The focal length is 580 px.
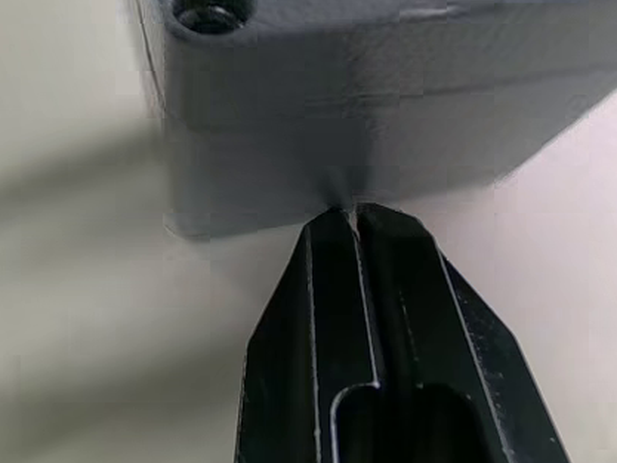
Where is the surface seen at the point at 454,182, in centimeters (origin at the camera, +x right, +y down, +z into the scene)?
(2.7, -0.9, 10.5)

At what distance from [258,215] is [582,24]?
55 millimetres

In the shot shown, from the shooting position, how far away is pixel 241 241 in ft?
0.341

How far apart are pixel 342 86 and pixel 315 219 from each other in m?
0.028

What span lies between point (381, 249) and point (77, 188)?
0.186 ft

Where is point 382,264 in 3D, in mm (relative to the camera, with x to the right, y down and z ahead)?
(10, 4, 77)

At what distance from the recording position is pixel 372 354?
6.5 centimetres

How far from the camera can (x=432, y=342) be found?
2.54 inches

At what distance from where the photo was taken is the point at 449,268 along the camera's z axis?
7.7cm

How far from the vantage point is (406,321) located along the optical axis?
0.067 meters

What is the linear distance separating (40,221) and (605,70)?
93mm

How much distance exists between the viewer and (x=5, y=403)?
0.093 meters

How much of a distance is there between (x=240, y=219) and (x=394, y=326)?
38mm

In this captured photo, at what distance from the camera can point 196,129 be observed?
0.066m

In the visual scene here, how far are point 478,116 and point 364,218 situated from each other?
2.3cm

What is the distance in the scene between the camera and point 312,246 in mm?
82

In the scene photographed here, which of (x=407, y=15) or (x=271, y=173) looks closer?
(x=407, y=15)

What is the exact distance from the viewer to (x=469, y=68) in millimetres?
67

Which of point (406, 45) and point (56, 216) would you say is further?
point (56, 216)

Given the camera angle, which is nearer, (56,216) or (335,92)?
(335,92)

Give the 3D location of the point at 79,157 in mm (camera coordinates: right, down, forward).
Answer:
(-41, -13, 103)
